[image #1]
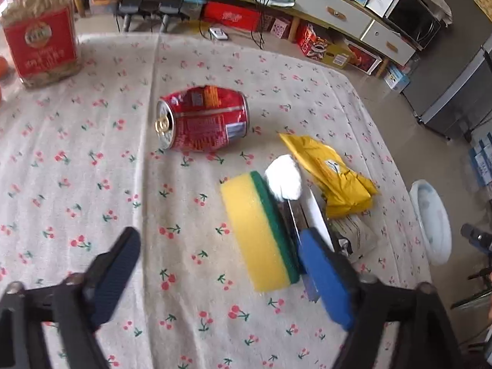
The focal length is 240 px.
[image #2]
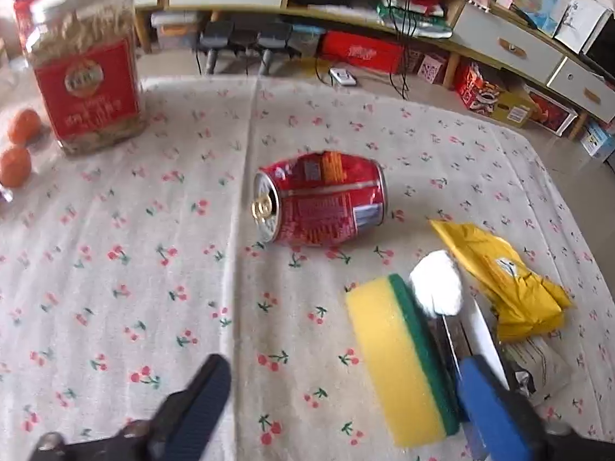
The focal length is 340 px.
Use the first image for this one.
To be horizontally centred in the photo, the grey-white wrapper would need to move left.
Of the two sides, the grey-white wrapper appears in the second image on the right.
